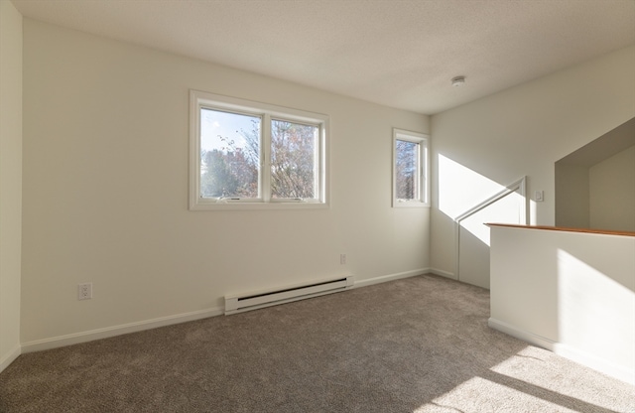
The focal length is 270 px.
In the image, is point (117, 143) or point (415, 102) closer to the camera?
point (117, 143)

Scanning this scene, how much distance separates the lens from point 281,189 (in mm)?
3227

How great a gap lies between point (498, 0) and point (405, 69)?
1.04 m

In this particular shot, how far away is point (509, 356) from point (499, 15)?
2491 millimetres

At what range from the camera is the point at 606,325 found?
5.85 feet

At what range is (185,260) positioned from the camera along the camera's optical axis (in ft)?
8.54

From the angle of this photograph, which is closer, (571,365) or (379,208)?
(571,365)

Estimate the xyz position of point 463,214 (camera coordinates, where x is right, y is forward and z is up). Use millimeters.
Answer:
(2030, 3812, -117)

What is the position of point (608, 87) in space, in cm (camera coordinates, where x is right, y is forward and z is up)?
(270, 255, 110)

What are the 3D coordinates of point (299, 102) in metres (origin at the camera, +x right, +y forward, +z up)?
(-0.22, 3.22, 1.22)

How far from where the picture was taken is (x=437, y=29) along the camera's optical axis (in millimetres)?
2188

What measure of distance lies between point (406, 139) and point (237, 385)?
3.82 metres

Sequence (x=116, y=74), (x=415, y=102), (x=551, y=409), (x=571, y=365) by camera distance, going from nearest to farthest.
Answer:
(x=551, y=409)
(x=571, y=365)
(x=116, y=74)
(x=415, y=102)

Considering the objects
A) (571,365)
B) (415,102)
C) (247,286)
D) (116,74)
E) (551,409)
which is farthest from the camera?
(415,102)

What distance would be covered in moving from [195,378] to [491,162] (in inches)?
151

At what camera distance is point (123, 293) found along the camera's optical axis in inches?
92.8

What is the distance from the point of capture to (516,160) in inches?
128

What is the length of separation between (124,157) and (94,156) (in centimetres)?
20

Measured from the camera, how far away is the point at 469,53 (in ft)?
8.27

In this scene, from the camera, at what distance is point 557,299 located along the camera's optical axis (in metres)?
2.03

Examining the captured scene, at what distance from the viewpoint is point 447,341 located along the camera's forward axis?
7.26 ft

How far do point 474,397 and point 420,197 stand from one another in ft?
10.3

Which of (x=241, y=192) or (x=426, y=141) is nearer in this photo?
(x=241, y=192)
